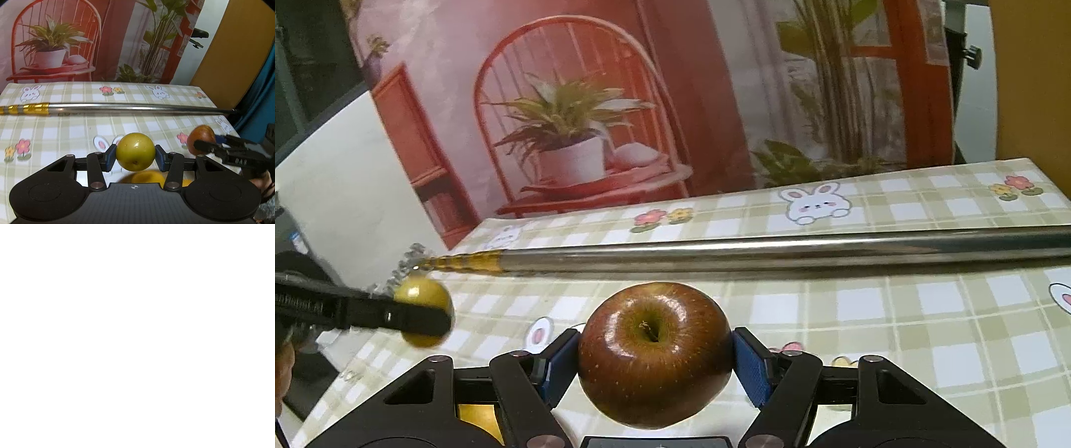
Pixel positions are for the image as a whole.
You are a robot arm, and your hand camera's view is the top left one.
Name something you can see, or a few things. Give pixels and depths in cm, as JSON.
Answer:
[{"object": "blurred yellow fruit", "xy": [147, 176], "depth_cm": 19.4}]

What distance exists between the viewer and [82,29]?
403 mm

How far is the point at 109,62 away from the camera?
23.05 inches

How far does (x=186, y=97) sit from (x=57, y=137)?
1.631 feet

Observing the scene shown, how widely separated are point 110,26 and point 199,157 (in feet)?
1.85

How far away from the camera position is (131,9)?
0.41 meters

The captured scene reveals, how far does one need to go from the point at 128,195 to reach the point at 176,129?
1.110ft

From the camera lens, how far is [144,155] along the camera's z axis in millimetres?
131

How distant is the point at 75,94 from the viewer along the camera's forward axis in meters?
0.35

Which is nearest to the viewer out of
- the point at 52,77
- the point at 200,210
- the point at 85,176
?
the point at 200,210

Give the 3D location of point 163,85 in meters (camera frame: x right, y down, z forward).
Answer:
(0.129, -0.137, 0.550)

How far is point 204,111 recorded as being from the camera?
0.45 meters

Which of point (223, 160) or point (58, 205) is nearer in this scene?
point (58, 205)

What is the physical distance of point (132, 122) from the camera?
1.118 ft

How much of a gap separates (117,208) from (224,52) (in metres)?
0.74

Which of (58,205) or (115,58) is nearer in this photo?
(58,205)

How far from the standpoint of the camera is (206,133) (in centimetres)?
21.2

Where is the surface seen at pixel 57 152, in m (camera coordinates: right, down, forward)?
(-0.160, 0.073, 0.224)
